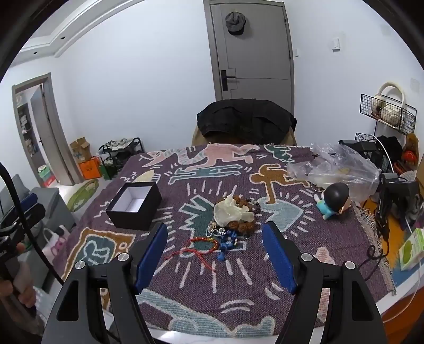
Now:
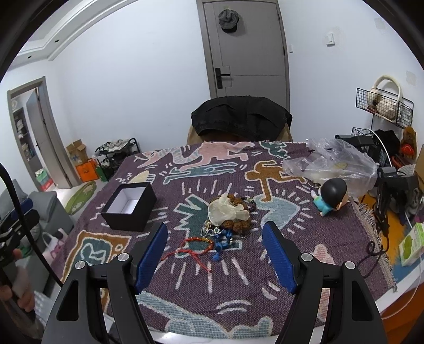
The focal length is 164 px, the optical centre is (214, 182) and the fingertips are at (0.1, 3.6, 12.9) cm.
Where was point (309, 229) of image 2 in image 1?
[312, 232]
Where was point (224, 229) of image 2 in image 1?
[229, 230]
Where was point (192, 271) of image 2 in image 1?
[197, 270]
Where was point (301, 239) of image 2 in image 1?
[304, 241]
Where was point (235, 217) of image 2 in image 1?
[240, 218]
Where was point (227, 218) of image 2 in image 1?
[233, 219]
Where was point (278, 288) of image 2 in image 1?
[281, 289]
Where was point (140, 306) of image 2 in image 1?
[142, 305]
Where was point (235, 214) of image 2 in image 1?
[240, 215]
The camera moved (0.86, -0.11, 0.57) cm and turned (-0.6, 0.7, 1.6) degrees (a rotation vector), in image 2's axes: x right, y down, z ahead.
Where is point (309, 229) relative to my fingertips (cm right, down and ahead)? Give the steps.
Match in image 1: (312, 232)
Lens distortion: too large to triangulate
Depth ≈ 27.9 cm
Right of the camera ≈ 19.2 cm
Down from the camera ≈ 9.6 cm
From the fingertips = (right, down, depth) − fingertips = (19.2, 9.6, 27.9) − (0.1, 3.6, 12.9) = (19.1, 6.0, 15.0) cm
Would closing now pinch that exact spot? no
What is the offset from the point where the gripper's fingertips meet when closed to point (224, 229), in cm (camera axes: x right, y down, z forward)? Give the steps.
Match in image 1: (229, 230)
Lens distortion: small
Corrected for the turn = (229, 230) rotated by (0.6, -0.7, -1.6) degrees = (228, 228)
Shift in x = 228 − 224 = 4 px, too small to triangulate
Depth ≈ 30.4 cm
Right of the camera ≈ 1.9 cm
Down from the camera ≈ 9.0 cm
From the fingertips = (right, down, depth) − fingertips = (1.9, 9.0, 30.4) − (0.1, 3.6, 12.9) = (1.8, 5.4, 17.5) cm
Would closing now pinch that exact spot? no
